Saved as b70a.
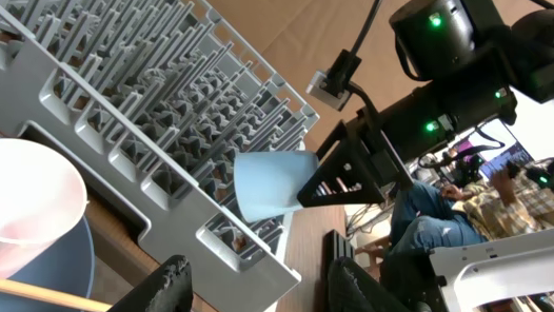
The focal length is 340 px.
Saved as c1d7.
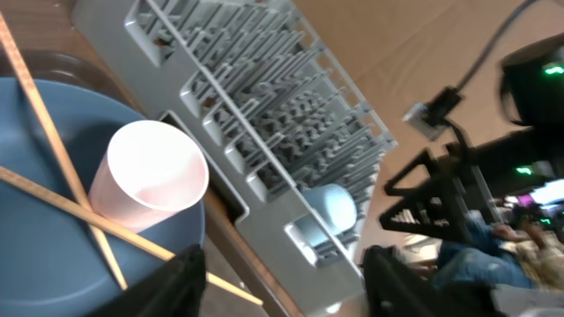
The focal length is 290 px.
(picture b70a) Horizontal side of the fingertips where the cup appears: left
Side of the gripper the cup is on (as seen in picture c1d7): left
